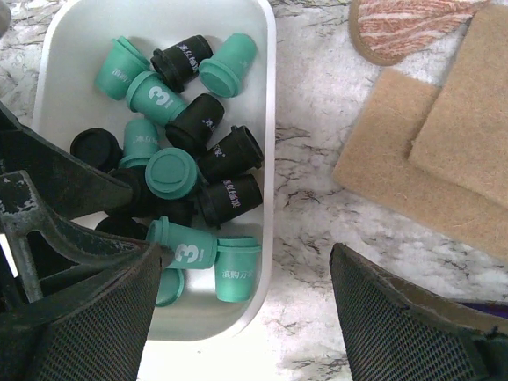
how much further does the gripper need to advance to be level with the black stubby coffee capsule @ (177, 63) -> 6.8 inches
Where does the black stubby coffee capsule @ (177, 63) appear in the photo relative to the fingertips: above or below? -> above
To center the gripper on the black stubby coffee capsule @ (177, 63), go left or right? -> left
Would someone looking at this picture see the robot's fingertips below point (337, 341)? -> no
